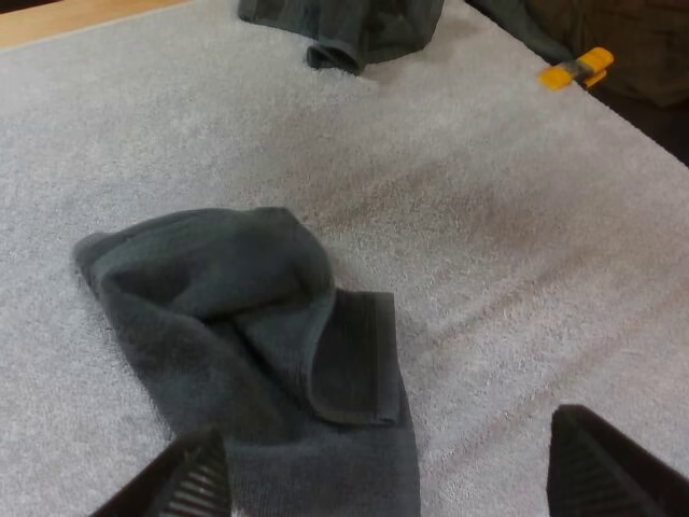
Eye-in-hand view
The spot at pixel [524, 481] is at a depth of 39.5cm.
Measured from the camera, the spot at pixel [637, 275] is 52.2cm away.
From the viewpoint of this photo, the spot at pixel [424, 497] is 37.9cm away.
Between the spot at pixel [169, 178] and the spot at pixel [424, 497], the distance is 29.7cm.
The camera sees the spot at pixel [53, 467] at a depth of 35.7cm.
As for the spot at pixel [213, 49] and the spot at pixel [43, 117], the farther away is the spot at pixel [213, 49].
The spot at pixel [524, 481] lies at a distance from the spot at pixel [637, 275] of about 21.4cm.
